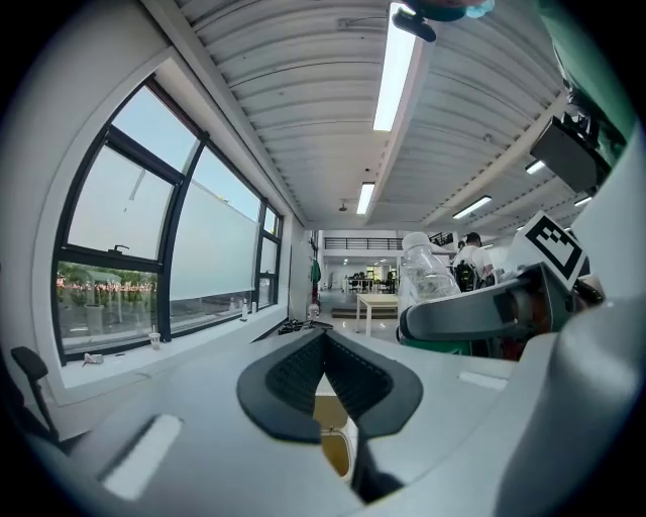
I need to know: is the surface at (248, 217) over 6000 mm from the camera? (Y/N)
N.
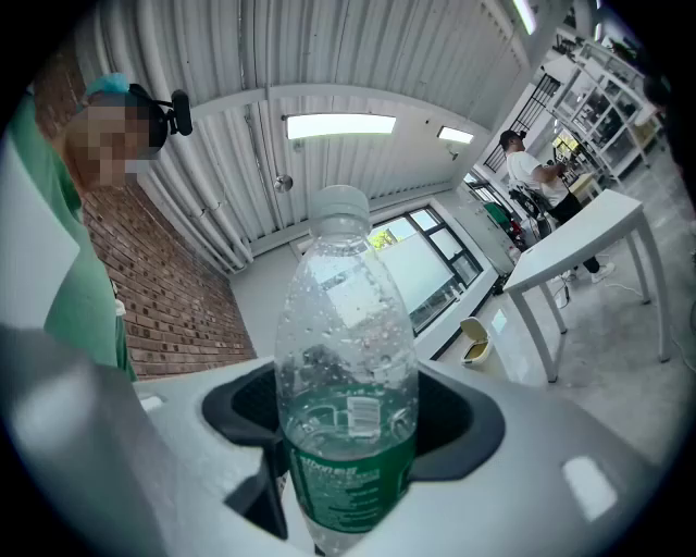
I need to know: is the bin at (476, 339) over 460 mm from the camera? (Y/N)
Y.
